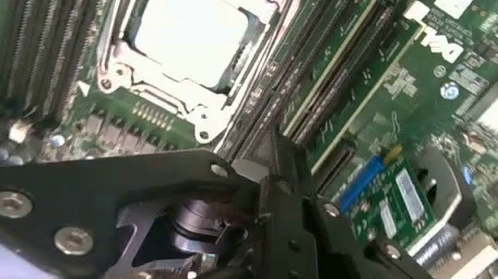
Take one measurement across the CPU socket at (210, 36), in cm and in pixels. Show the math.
Actual size ≈ 7.7 cm
Edges: (110, 8), (270, 53)
Apparent size = √((270 − 110)² + (53 − 8)²) = 166 px
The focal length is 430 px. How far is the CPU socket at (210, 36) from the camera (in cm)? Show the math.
Distance from the camera = focal length × actual size ÷ apparent size = 430 × 7.7 ÷ 166 = 19.9 cm
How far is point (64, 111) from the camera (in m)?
0.231
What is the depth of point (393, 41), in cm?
18.0
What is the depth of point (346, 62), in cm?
20.0
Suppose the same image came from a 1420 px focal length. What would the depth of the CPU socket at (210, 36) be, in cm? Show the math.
Distance from the camera = focal length × actual size ÷ apparent size = 1420 × 7.7 ÷ 166 = 65.9 cm
